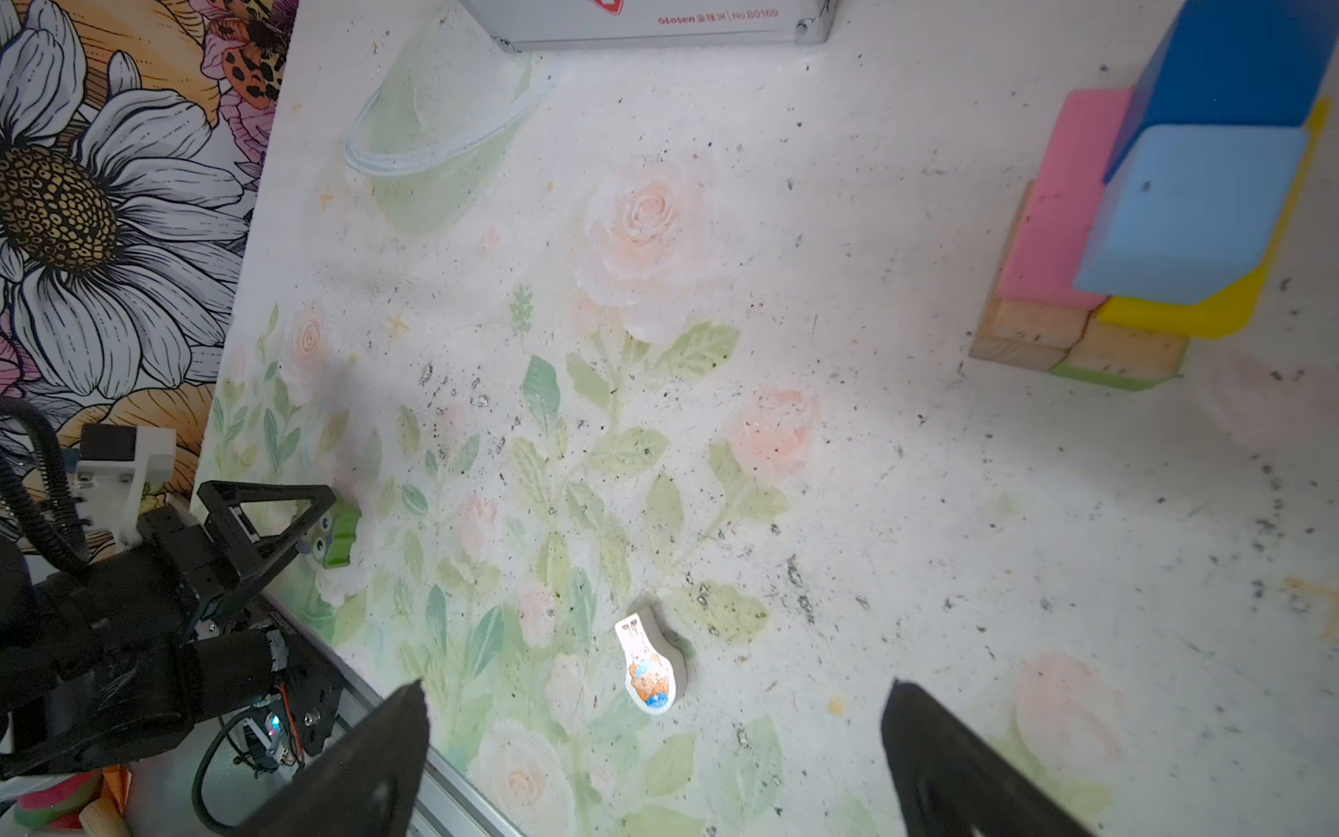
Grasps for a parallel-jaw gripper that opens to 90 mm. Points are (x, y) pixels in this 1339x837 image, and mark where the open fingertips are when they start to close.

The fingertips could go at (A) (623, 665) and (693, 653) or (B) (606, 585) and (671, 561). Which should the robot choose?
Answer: A

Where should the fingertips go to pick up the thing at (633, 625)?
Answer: [[617, 661], [697, 649]]

